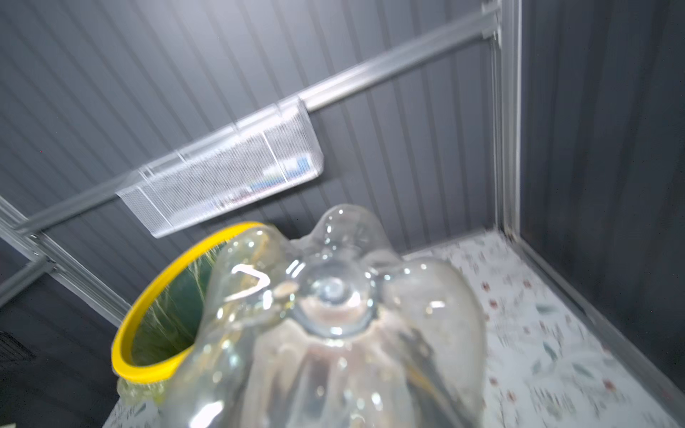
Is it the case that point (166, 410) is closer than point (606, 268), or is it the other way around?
point (166, 410)

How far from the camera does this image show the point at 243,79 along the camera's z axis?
1.553ft

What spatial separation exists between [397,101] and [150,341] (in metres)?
0.61

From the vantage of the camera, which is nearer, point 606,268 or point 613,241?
point 613,241

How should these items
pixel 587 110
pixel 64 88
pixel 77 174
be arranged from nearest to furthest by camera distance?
pixel 587 110 → pixel 64 88 → pixel 77 174

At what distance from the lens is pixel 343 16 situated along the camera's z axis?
426mm

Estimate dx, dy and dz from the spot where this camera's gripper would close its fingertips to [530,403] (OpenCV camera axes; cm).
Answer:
(30.4, 22.3, 26.7)

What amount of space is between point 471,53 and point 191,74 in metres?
0.54

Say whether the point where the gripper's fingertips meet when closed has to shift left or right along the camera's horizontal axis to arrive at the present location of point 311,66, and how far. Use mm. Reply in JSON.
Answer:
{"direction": "left", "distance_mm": 34}

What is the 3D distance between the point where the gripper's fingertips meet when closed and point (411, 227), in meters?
0.61

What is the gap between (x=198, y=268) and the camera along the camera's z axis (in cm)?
50.2

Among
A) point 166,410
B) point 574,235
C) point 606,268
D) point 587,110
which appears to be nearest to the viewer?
point 166,410

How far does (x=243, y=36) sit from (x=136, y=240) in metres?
0.58

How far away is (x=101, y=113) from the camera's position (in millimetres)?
502

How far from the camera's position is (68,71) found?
46.2 centimetres

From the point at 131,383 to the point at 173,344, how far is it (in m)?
0.14

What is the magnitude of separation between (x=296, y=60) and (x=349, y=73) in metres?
0.10

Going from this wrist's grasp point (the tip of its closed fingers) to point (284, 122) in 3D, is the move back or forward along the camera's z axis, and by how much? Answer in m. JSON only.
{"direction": "forward", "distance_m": 0.305}

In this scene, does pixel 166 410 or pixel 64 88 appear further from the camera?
pixel 64 88

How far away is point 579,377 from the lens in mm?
362

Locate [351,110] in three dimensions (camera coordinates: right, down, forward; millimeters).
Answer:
(45, -197, 509)

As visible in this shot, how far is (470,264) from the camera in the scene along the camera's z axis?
1.878 ft

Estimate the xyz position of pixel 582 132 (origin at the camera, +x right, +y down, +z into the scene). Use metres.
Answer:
(0.386, -0.110, 0.366)

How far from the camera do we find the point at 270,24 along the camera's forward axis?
430mm

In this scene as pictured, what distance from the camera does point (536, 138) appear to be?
462 mm

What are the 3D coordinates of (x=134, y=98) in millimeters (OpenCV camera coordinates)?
(-398, -212, 488)

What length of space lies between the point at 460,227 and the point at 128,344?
0.75 meters
